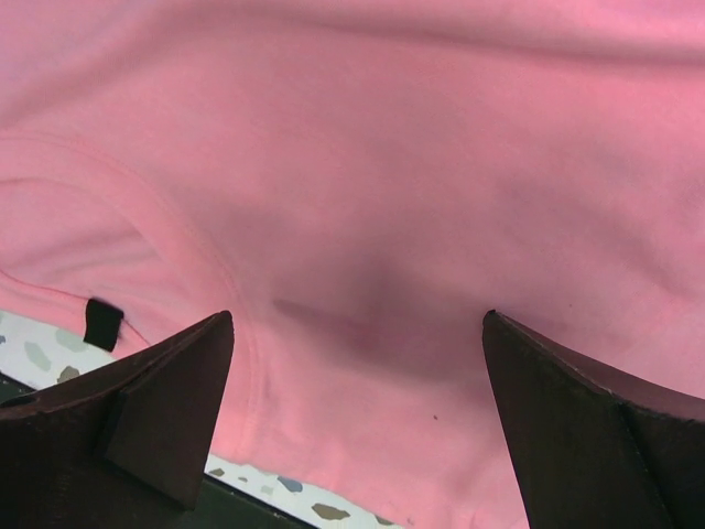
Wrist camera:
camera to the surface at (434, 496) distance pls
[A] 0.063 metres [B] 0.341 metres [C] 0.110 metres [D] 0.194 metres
D

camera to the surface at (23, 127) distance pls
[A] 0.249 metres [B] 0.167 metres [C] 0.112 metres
B

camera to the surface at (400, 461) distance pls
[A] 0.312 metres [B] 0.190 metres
B

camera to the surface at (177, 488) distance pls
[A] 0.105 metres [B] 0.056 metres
A

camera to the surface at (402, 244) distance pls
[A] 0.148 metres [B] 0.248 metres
A

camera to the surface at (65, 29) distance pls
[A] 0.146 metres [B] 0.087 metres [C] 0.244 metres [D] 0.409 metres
A

